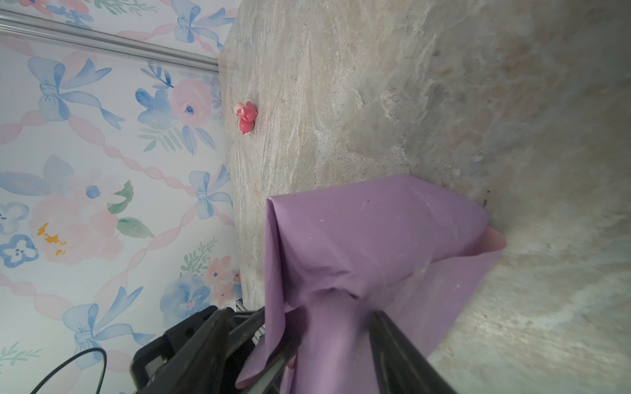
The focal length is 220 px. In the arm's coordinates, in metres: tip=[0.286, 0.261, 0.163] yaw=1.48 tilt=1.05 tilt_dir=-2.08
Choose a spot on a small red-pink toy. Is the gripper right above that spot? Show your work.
Small red-pink toy: at (246, 111)
Where the gripper would land: (457, 253)
Gap right in the image ≈ -0.367 m
Gap up in the image ≈ 0.173 m
Image right, in the arm's axes = (cos(yaw), sin(yaw)) = (cos(1.48), sin(1.48)) = (0.091, 0.996)
Image up, in the arm's axes = (-sin(yaw), cos(yaw)) = (-0.996, 0.091)
Move = gap right × image right + gap up × image up = -0.367 × (0.091, 0.996) + 0.173 × (-0.996, 0.091) = (-0.206, -0.350) m
New position = tip + move = (0.286, 0.261) + (-0.206, -0.350) = (0.080, -0.089) m
Length of the move = √((-0.206)² + (-0.350)²) = 0.406 m
Lined up (within 0.02 m)? 0.406 ≥ 0.02, so no
